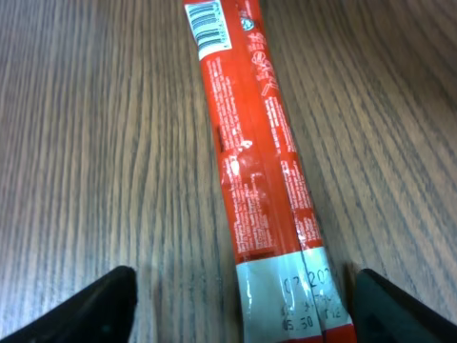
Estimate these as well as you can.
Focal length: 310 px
Operator check: the red snack bar at pixel [293, 311] left or right of TCP?
Answer:
Right
